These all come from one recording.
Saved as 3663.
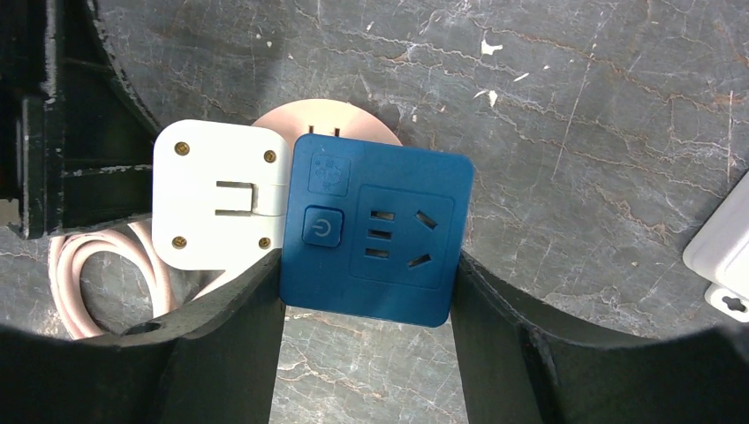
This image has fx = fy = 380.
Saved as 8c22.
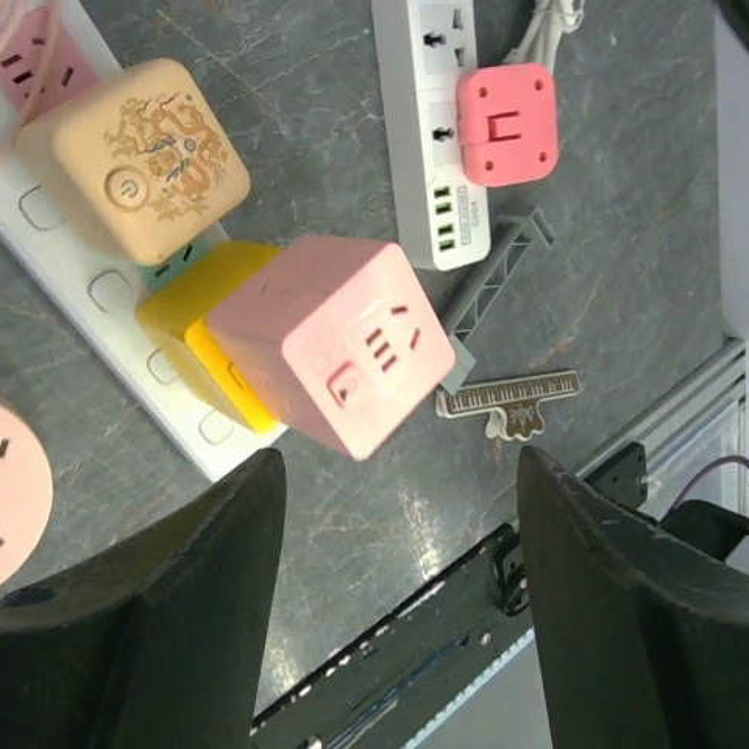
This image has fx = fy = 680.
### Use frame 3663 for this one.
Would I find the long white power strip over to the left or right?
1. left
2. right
2. right

